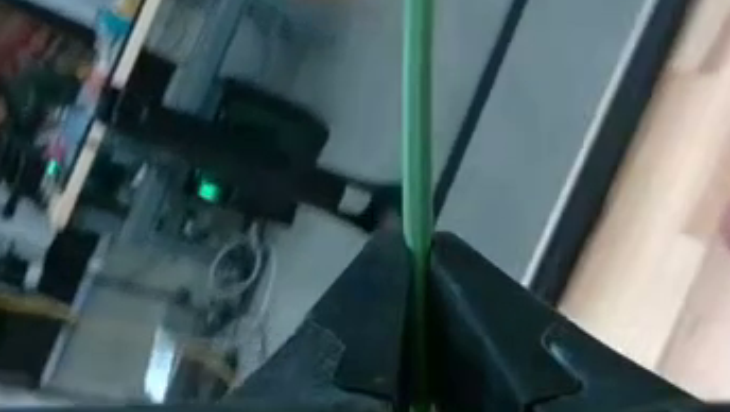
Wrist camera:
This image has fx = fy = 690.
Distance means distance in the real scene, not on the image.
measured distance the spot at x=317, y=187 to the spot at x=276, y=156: 0.17 m
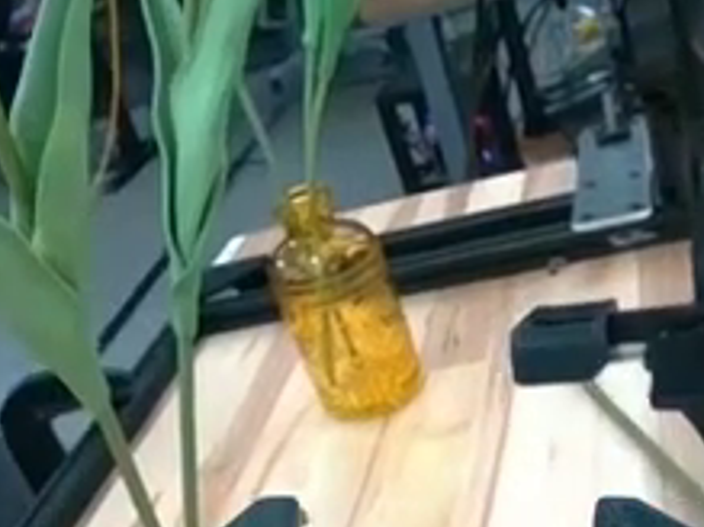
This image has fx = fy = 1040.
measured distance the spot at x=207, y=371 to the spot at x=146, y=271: 3.07 m
